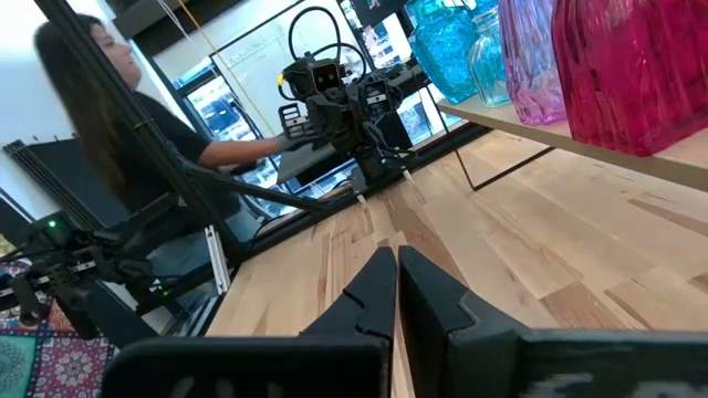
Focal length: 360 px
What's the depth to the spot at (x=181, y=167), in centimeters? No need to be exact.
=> Estimated at 73 centimeters.
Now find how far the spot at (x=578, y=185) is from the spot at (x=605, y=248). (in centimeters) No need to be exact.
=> It comes to 13 centimeters.
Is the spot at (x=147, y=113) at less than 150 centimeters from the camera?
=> Yes
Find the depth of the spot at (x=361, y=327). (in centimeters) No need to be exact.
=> Somewhere near 6 centimeters.
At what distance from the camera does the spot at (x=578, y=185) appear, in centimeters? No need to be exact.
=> 43 centimeters.
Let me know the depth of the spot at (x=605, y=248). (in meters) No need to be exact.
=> 0.32 meters, roughly.
